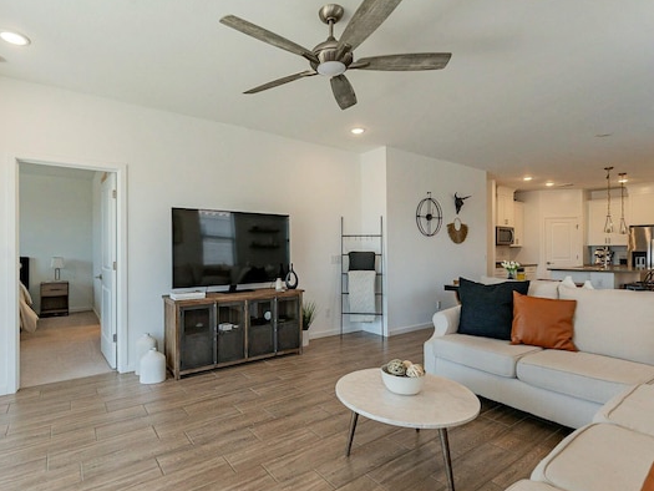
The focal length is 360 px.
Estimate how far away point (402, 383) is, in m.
1.983
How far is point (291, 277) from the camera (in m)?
4.332
